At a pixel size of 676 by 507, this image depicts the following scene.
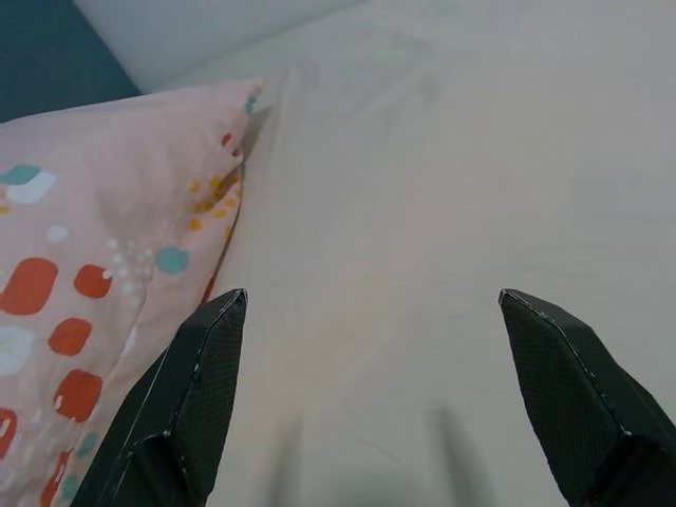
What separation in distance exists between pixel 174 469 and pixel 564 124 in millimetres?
342

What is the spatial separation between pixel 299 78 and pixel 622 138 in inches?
18.66

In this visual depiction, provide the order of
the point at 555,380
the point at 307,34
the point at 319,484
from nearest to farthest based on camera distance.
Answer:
the point at 555,380 < the point at 319,484 < the point at 307,34

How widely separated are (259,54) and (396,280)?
2.395ft

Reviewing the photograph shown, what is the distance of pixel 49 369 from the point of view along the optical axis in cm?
24.1

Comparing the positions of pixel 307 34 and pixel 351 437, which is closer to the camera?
pixel 351 437

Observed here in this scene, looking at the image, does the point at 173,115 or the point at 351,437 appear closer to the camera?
the point at 351,437

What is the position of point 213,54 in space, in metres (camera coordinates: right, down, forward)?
(-0.259, -0.399, 0.875)

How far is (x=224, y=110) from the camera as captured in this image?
0.511 meters

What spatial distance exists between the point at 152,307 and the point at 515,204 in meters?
0.264

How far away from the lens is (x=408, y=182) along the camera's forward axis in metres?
0.340

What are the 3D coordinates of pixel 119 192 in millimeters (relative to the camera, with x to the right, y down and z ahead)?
(-169, -42, 328)

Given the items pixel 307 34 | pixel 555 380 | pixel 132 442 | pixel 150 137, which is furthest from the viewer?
pixel 307 34

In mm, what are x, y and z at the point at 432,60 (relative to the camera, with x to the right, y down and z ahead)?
(109, -219, 497)

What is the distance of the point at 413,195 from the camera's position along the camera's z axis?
1.065ft

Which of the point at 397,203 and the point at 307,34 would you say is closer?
the point at 397,203

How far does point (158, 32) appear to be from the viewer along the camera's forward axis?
852 mm

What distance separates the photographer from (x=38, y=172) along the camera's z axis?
0.988ft

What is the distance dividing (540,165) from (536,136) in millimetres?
37

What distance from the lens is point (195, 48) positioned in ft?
2.849

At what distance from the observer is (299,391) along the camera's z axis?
24.3 cm

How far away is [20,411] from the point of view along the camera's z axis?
0.225 metres

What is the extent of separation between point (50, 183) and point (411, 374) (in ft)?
0.907
